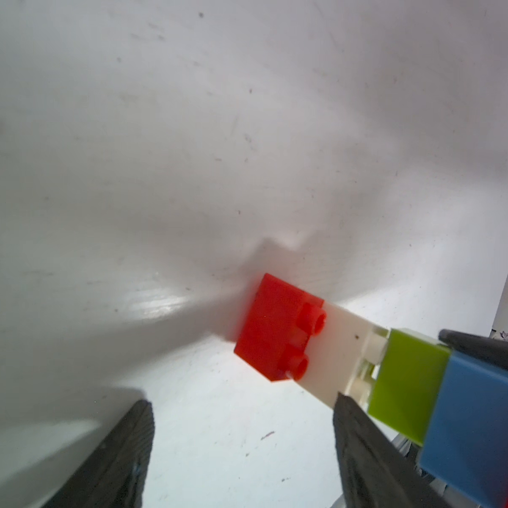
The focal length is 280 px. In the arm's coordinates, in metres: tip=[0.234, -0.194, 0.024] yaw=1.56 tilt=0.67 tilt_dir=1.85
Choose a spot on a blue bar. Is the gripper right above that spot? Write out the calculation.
Blue bar: at (476, 423)
Where the gripper would land: (216, 378)
Gap right in the image ≈ 0.044 m
Gap up in the image ≈ 0.009 m (measured in the arm's xy plane; from this camera angle, the point appears below the landing spot)
Image right, in the arm's axes = (cos(yaw), sin(yaw)) = (cos(1.56), sin(1.56)) = (0.011, 1.000)
Image up, in the arm's axes = (-sin(yaw), cos(yaw)) = (-1.000, 0.011)
Move = gap right × image right + gap up × image up = 0.044 × (0.011, 1.000) + 0.009 × (-1.000, 0.011) = (-0.009, 0.044) m
Goal = tip + move = (0.234, -0.194) + (-0.009, 0.044) = (0.225, -0.150) m
Length of the move = √((-0.009)² + 0.044²) = 0.045 m
Lined up (within 0.02 m)? 0.045 ≥ 0.02, so no
